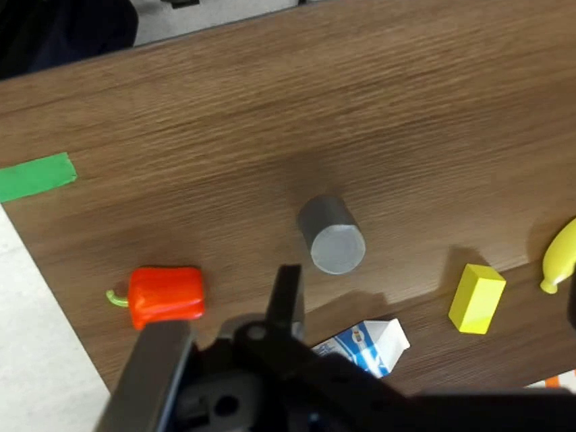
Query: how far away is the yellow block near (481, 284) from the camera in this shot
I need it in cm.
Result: ~48.3 cm
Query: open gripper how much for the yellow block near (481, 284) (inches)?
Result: ~1.6 in
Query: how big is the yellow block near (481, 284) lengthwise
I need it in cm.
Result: ~7.3 cm
